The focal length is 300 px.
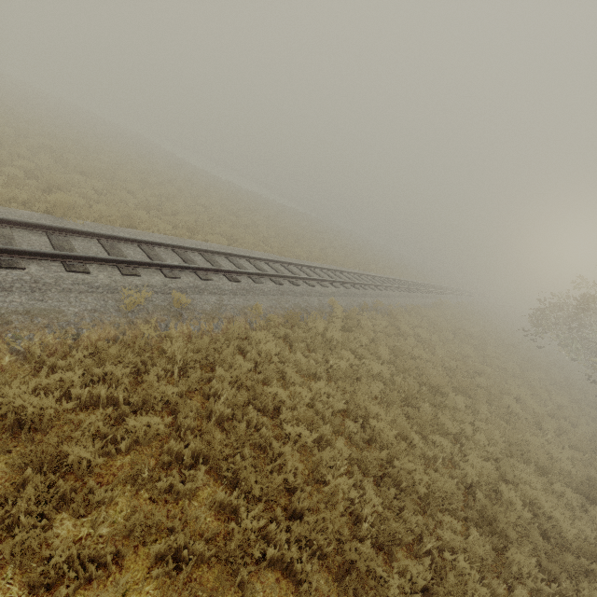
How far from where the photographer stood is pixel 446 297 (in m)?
31.5

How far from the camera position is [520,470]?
805 centimetres

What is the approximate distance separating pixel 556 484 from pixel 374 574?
22.4 ft

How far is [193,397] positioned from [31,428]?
2336mm

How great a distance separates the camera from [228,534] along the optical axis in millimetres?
3725

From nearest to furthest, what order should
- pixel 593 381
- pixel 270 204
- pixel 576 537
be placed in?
pixel 576 537 → pixel 593 381 → pixel 270 204

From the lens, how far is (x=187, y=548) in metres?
3.46

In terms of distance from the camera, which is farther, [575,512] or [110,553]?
[575,512]

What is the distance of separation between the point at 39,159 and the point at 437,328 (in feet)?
72.8

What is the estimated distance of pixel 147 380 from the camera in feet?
15.8

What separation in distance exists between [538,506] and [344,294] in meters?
9.95

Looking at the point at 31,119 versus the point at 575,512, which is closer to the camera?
the point at 575,512

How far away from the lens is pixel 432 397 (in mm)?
9031

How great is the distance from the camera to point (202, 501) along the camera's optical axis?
4.18 metres

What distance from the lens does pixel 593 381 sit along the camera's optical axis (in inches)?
660

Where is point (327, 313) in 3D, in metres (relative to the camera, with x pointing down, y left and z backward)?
(0.61, -1.17, -11.90)

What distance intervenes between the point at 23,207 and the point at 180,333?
706 cm

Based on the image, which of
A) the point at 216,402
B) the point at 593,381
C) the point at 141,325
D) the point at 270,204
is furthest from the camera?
the point at 270,204

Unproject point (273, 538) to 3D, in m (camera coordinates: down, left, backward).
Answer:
(3.15, 0.32, -3.91)

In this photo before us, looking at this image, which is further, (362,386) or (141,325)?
(362,386)

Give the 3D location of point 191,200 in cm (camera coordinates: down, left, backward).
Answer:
(-633, 687, -1920)
